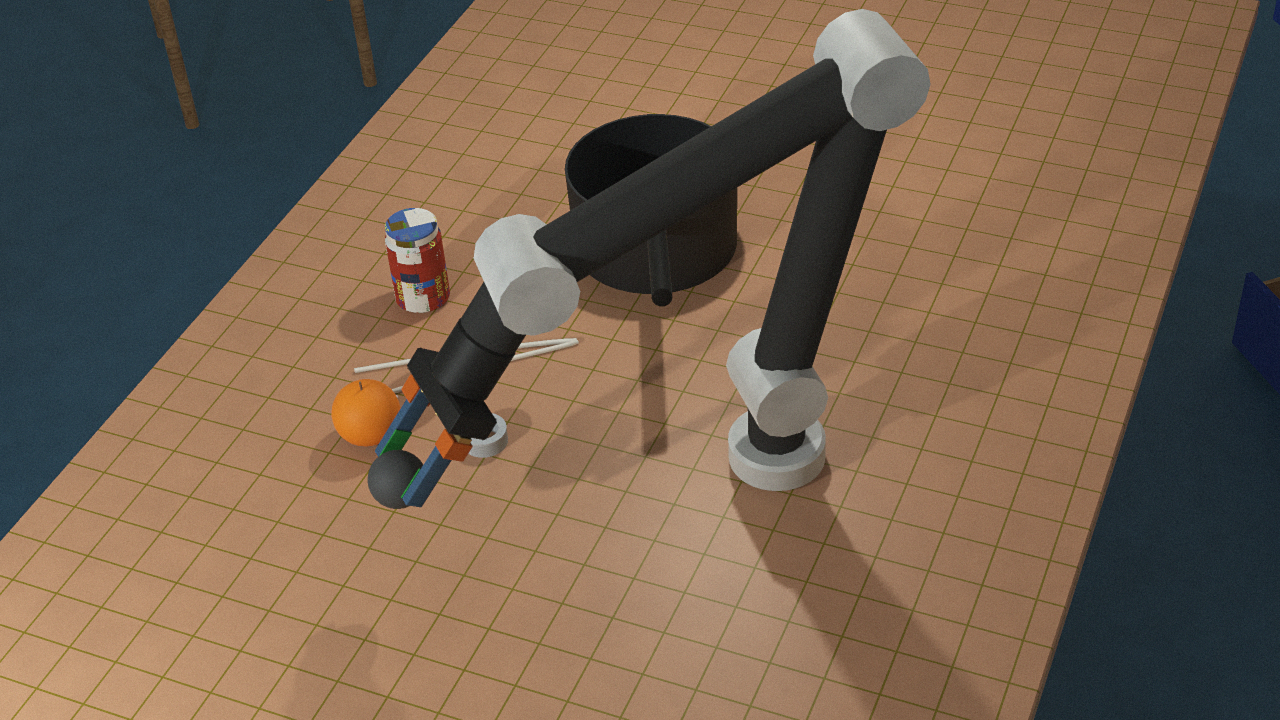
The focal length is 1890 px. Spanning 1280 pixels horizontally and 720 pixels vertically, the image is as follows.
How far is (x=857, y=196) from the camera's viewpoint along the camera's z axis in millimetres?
1743

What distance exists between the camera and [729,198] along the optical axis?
215.6cm

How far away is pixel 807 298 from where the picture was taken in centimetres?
180.4

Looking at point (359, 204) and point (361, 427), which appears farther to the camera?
point (359, 204)

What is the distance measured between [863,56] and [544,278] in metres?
0.340

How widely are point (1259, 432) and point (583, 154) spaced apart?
1.430 meters

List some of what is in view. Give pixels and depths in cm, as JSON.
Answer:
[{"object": "ball", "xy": [392, 477], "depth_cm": 178.4}]

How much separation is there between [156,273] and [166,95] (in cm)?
61.0

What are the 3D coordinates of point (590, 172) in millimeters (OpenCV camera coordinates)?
(-59, -224, 2262)

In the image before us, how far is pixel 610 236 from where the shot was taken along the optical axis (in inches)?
66.49

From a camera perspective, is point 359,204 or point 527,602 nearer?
point 527,602

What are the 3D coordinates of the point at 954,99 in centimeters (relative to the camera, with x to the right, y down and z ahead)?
(40.6, -33.7, 244.5)

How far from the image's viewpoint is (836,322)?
2.131 meters

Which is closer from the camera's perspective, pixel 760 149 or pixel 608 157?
pixel 760 149

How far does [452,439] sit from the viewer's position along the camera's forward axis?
1.743m

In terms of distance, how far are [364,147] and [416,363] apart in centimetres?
72.0

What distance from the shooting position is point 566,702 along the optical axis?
5.748 feet

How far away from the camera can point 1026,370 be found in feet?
6.744
